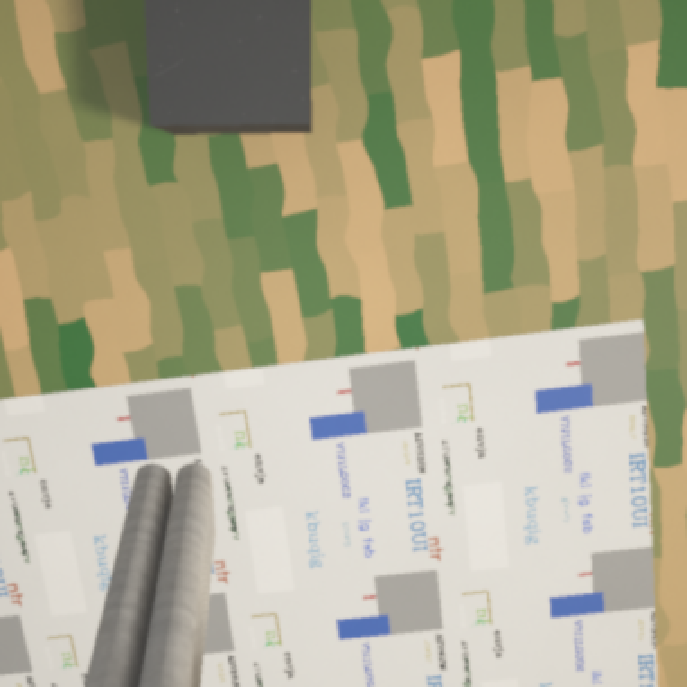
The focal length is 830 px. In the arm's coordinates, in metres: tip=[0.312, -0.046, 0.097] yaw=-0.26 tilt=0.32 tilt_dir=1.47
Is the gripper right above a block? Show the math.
Block: at (229, 45)
Where the gripper would land: (259, 330)
Error right in the image ≈ -0.004 m
Error up in the image ≈ 0.083 m
Image right, in the arm's axes = (cos(yaw), sin(yaw)) = (cos(-0.26), sin(-0.26)) = (0.966, -0.257)
Image up, in the arm's axes = (-sin(yaw), cos(yaw)) = (0.257, 0.966)
Move = error right × image right + error up × image up = -0.004 × (0.966, -0.257) + 0.083 × (0.257, 0.966) = (0.017, 0.081) m
Goal = tip + move = (0.312, -0.046) + (0.017, 0.081) = (0.329, 0.035) m
Distance to move = √(0.017² + 0.081²) = 0.083 m
Lined up (within 0.02 m)? 0.083 ≥ 0.02, so no
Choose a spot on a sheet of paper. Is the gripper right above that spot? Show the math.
Sheet of paper: at (344, 597)
Where the gripper would land: (259, 330)
Error right in the image ≈ 0.030 m
Error up in the image ≈ -0.096 m
Image right, in the arm's axes = (cos(yaw), sin(yaw)) = (cos(-0.26), sin(-0.26)) = (0.966, -0.257)
Image up, in the arm's axes = (-sin(yaw), cos(yaw)) = (0.257, 0.966)
Move = error right × image right + error up × image up = 0.030 × (0.966, -0.257) + (-0.096) × (0.257, 0.966) = (0.004, -0.100) m
Goal = tip + move = (0.312, -0.046) + (0.004, -0.100) = (0.316, -0.146) m
Distance to move = √(0.004² + (-0.100)²) = 0.100 m
Lined up (within 0.02 m)? 0.100 ≥ 0.02, so no
